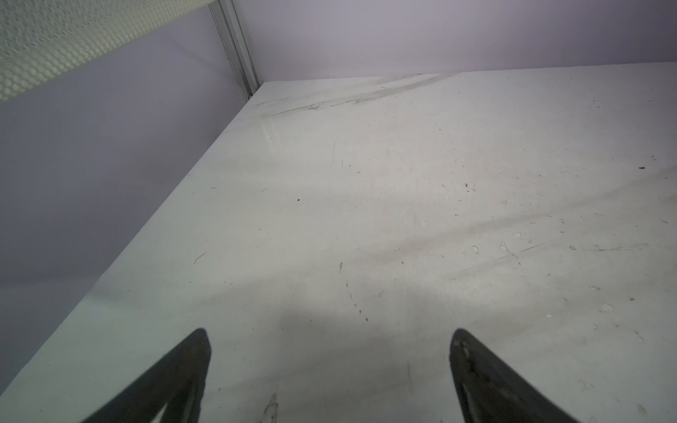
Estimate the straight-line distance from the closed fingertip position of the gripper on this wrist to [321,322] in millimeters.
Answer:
63

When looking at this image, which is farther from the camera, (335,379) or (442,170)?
(442,170)

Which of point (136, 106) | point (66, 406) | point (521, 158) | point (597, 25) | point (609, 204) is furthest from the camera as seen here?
point (597, 25)

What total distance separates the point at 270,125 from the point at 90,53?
0.21 metres

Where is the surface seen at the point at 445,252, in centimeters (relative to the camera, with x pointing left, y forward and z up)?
(-8.2, 17.2, -3.0)

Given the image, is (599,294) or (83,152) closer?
(599,294)

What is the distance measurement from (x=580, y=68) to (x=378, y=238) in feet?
1.17

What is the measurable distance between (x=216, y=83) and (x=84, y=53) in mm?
301

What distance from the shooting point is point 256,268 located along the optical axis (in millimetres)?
187

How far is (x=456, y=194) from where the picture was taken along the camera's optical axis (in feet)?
0.67

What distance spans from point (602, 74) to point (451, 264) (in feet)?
1.08

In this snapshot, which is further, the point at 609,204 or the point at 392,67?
the point at 392,67

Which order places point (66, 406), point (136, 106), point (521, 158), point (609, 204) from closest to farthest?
point (66, 406) → point (609, 204) → point (521, 158) → point (136, 106)

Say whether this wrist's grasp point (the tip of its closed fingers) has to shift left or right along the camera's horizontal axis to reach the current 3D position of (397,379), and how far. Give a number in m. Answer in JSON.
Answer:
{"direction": "right", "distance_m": 0.036}

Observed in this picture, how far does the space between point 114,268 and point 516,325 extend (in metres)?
0.31

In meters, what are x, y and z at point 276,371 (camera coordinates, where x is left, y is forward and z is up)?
(0.033, 0.140, -0.090)

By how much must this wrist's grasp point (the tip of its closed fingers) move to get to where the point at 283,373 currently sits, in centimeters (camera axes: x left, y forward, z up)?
(2.8, 4.5, -4.0)

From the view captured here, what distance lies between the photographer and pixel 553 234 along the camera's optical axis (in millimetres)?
168

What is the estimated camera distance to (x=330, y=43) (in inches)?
15.22

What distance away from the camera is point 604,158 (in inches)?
8.05

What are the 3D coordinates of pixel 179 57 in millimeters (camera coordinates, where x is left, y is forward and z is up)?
(206, 321, 190)

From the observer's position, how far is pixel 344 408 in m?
0.12

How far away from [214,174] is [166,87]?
139 mm

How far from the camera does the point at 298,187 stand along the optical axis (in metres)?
0.24

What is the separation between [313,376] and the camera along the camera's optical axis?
0.14 m

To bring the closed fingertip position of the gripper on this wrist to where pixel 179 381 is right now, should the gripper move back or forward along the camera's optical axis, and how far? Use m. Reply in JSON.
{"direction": "back", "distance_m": 0.018}

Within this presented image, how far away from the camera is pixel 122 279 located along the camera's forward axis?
19.9 cm
